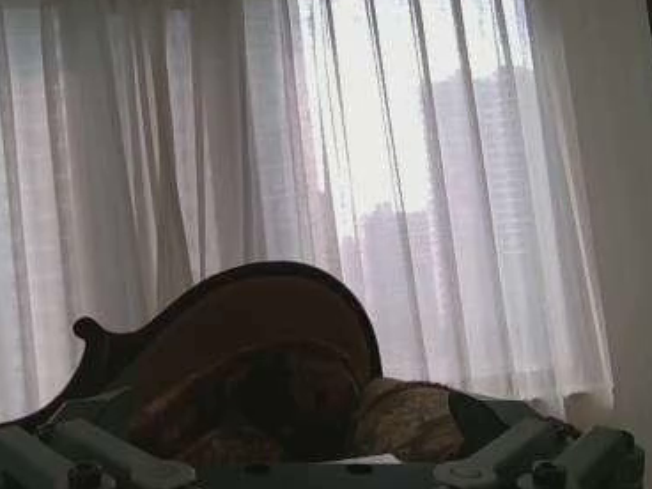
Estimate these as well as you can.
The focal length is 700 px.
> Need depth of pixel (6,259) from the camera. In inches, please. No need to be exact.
About 92 inches from the camera.
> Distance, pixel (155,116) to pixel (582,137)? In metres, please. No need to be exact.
Just about 1.46 metres.
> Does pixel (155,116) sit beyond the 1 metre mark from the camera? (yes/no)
Yes.
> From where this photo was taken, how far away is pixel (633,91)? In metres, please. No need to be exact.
The depth is 1.99 metres.
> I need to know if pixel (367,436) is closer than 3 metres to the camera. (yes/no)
Yes.
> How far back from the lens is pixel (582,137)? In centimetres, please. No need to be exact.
Close to 227 centimetres.
